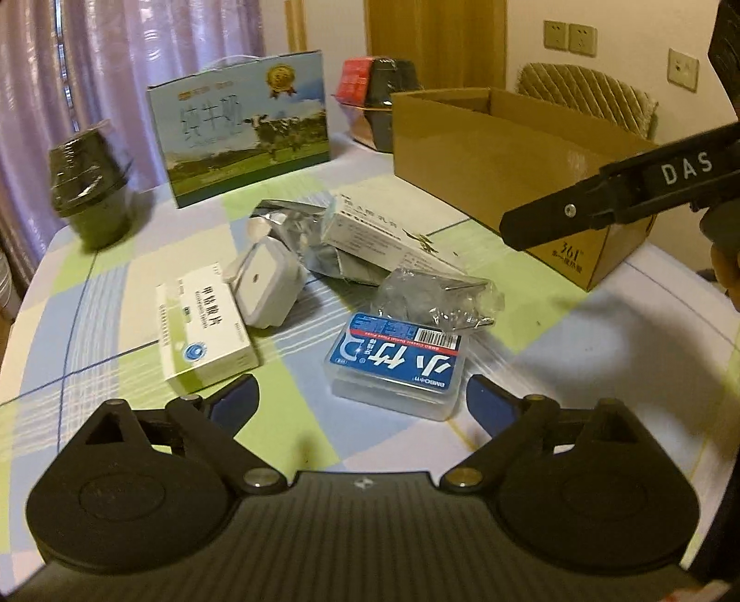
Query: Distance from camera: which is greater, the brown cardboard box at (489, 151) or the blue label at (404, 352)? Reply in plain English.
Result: For the brown cardboard box at (489, 151) versus the blue label at (404, 352), the deeper object is the brown cardboard box.
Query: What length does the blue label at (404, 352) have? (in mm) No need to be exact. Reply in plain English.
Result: The span of the blue label at (404, 352) along its longest direction is 73 mm.
